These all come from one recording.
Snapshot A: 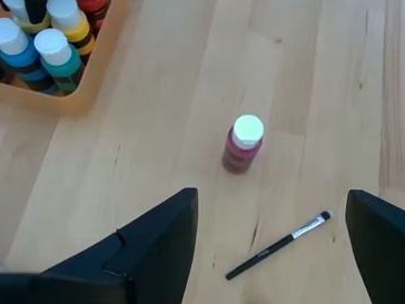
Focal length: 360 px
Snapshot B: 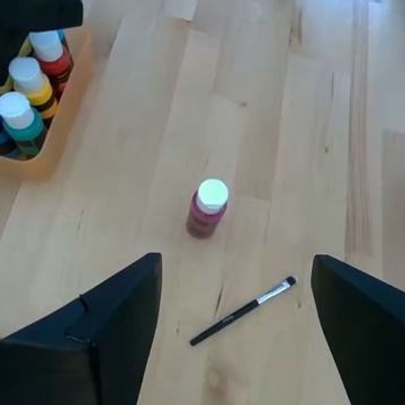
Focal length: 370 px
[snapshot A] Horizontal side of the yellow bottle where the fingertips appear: right
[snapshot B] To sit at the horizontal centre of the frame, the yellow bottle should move right.
